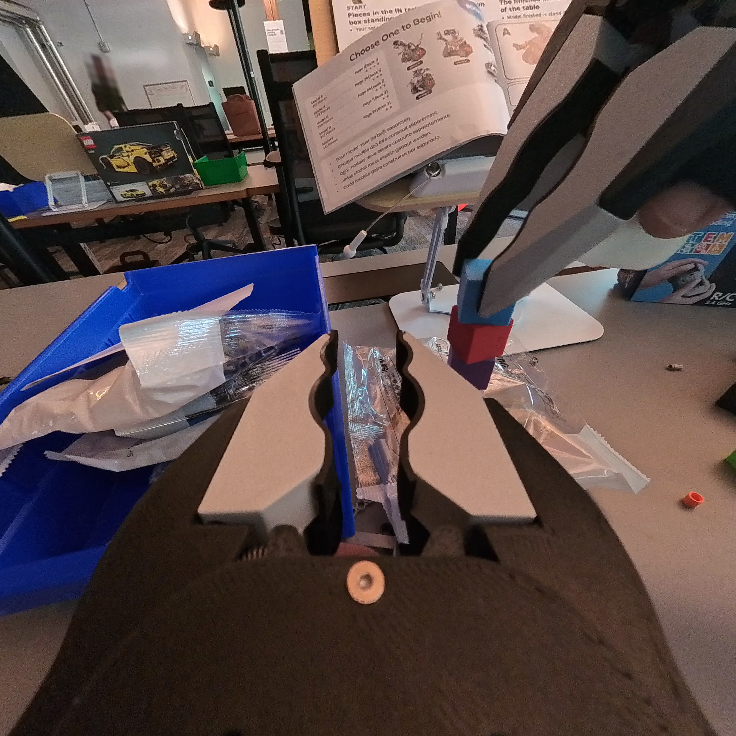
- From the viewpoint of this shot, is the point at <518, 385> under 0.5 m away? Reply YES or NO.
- YES.
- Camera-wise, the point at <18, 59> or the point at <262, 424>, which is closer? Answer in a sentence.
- The nearer one is the point at <262, 424>.
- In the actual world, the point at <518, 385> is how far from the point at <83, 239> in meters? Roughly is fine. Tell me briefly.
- Around 2.07 m.
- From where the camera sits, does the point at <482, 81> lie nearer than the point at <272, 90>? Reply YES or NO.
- YES.
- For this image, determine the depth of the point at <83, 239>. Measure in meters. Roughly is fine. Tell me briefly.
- Around 1.51 m.
